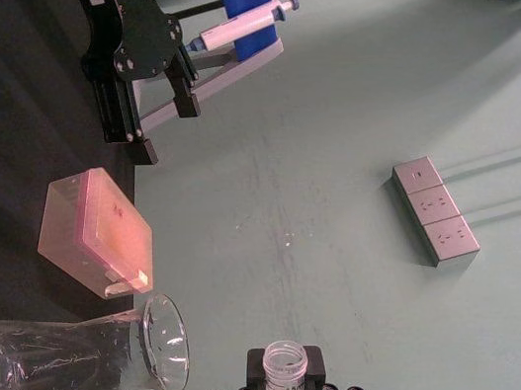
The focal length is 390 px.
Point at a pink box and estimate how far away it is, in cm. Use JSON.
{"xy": [95, 235], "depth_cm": 33.2}
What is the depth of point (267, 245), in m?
0.886
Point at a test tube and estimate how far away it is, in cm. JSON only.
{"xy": [284, 356], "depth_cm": 15.2}
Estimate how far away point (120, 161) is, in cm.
54.6
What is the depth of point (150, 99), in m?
1.226
